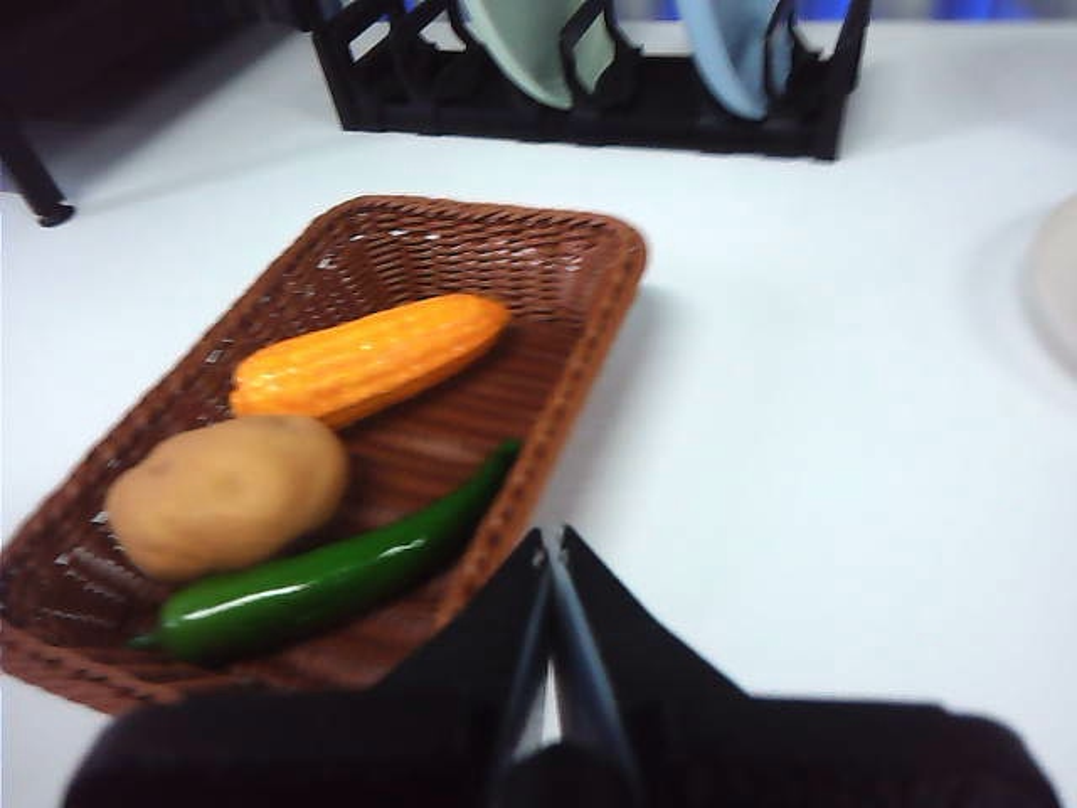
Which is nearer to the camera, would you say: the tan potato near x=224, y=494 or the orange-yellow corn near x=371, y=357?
Closer: the tan potato
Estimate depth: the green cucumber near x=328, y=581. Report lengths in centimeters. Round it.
Looks like 29 cm.
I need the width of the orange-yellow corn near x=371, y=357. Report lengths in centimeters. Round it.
Around 5 cm, I'd say.
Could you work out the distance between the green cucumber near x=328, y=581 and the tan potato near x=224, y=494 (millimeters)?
Around 52 mm.
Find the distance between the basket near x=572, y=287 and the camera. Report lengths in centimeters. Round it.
Around 42 cm.
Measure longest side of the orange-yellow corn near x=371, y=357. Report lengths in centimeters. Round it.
About 14 cm.
